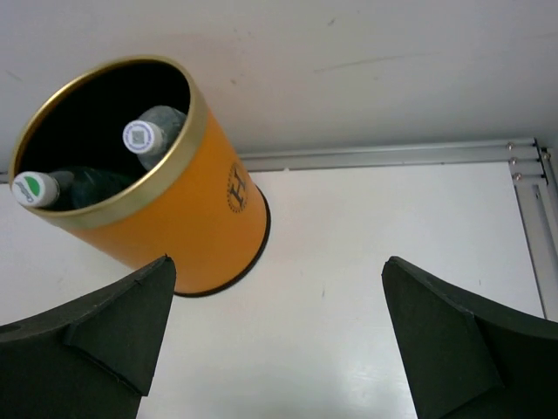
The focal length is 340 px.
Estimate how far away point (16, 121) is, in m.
0.699
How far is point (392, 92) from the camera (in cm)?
51.9
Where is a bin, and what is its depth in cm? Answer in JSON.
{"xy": [196, 209], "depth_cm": 38.1}
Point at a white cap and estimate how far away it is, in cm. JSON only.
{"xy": [36, 189], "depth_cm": 31.1}
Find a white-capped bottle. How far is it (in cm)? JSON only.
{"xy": [150, 135], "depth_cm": 30.3}
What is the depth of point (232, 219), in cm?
44.4
